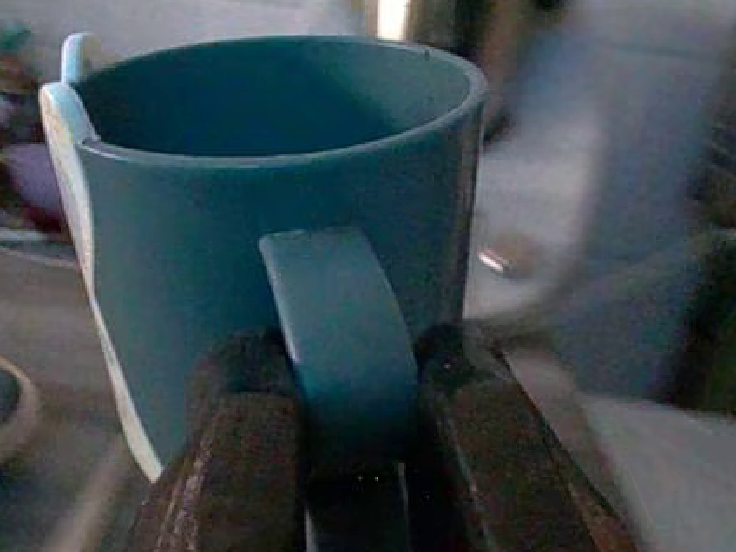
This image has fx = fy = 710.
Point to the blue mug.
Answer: <262, 203>
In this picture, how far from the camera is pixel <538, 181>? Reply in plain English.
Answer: The camera is separated from pixel <538, 181> by 573 millimetres.
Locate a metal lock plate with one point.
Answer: There isn't a metal lock plate in this view.
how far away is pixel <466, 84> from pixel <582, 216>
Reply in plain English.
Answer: The estimated distance from pixel <466, 84> to pixel <582, 216> is 463 millimetres.
